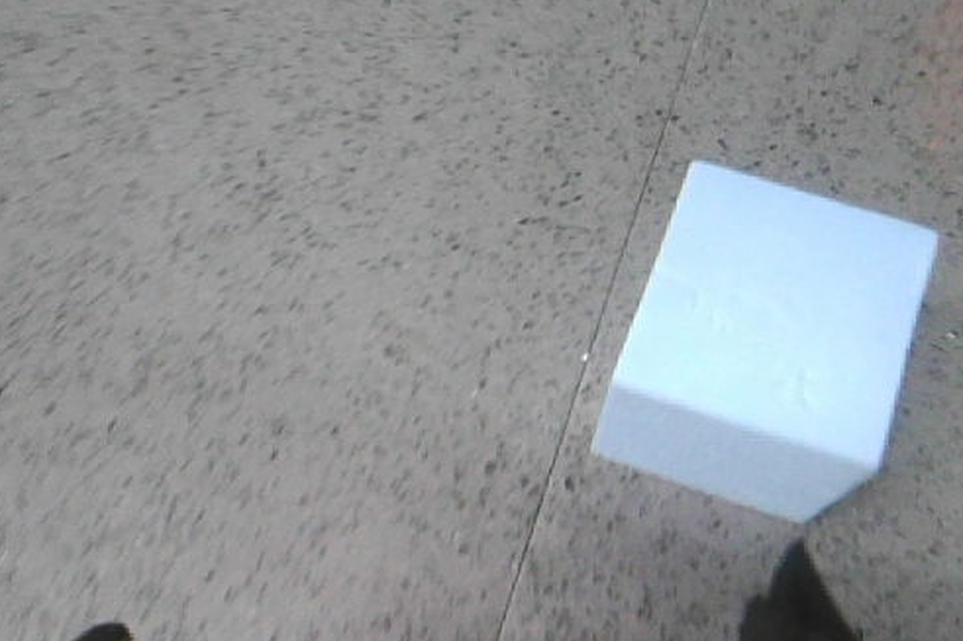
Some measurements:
The real width of the resting blue block at pixel (756,381) is roughly 58 mm.
